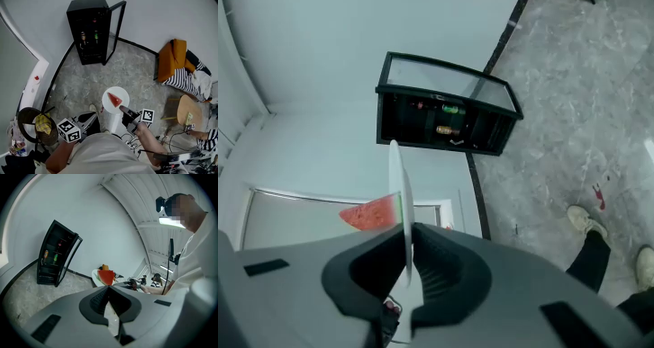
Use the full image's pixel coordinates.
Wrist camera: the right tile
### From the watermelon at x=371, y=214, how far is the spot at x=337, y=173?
About 123.3 cm

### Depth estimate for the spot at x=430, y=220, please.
About 134.2 cm

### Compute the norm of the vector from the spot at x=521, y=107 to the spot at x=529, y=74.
About 27.5 cm

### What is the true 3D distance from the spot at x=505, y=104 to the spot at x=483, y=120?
About 23.1 cm

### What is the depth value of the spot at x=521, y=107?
About 94.5 cm

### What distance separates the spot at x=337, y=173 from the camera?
About 103.8 cm

